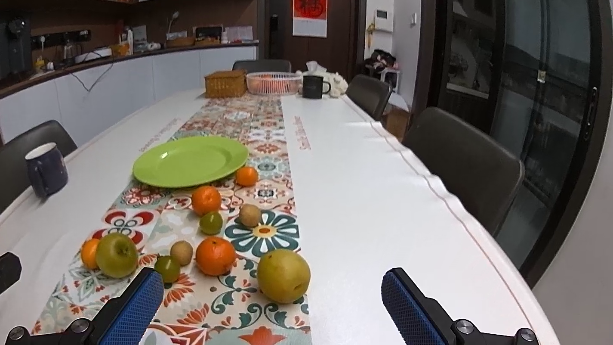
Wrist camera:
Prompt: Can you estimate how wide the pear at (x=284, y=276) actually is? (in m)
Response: Close to 0.047 m.

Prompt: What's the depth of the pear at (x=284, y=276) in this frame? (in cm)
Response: 21.7 cm from the camera.

